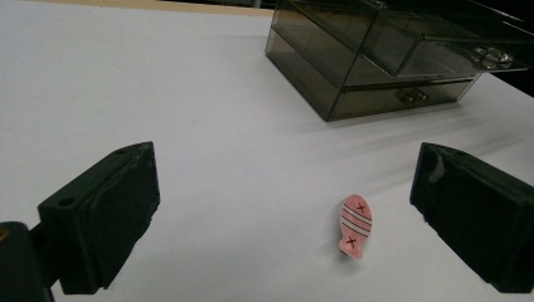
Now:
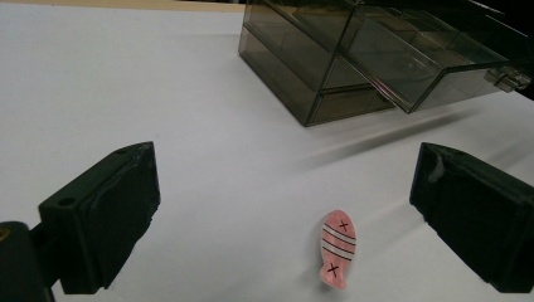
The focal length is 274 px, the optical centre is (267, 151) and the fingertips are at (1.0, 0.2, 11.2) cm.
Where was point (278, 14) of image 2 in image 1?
[306, 17]
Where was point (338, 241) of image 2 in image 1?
[356, 220]
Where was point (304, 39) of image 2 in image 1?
[329, 40]
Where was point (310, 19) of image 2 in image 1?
[336, 22]
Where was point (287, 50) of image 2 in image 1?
[313, 51]
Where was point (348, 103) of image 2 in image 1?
[368, 101]
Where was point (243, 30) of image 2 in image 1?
[271, 32]
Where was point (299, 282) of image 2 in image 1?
[319, 252]
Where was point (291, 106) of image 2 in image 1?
[314, 103]
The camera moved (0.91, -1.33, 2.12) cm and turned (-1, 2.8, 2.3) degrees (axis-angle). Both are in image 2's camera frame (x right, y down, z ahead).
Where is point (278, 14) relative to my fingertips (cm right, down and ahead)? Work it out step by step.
Same point in image 1: (306, 17)
Lens distortion: small
With the camera's turn undone = (306, 17) rotated by (1, -2.8, -2.3) degrees = (287, 11)
Shift in x = 287 - 278 = 9 px, too small to triangulate
Depth: about 23.6 cm
Right of the camera = (x - centre x) * depth / focal length = (278 - 267) * 23.6 / 274 = 0.9 cm
Down from the camera = (y - centre y) * depth / focal length = (14 - 151) * 23.6 / 274 = -11.8 cm
From the fingertips = (right, down, depth) - fingertips = (0.9, -11.8, 23.6) - (1.0, 0.2, 11.2) = (-0.1, -12.0, 12.4) cm
Between the fingers? no
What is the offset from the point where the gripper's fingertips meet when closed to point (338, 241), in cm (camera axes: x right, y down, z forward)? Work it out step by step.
Same point in image 1: (356, 220)
Lens distortion: small
With the camera's turn undone = (356, 220) rotated by (1, -2.8, -2.3) degrees = (344, 211)
Shift in y = 211 - 241 = -30 px
Pixels from centre = 211 - 151 = 60 px
Depth = (focal length * move down - pixels from centre * move ahead) / shift = (274 * (-1.33) - 60 * 2.12) / (-30) = (-364.42 - 127.2) / (-30) = -491.62 / (-30) = 16.4 cm
Right of the camera = (x - centre x) * depth / focal length = (338 - 267) * 16.4 / 274 = 4.2 cm
Down from the camera = (y - centre y) * depth / focal length = (241 - 151) * 16.4 / 274 = 5.4 cm
From the fingertips = (right, down, depth) - fingertips = (4.2, 5.4, 16.4) - (1.0, 0.2, 11.2) = (3.2, 5.2, 5.2) cm
Between the fingers? no
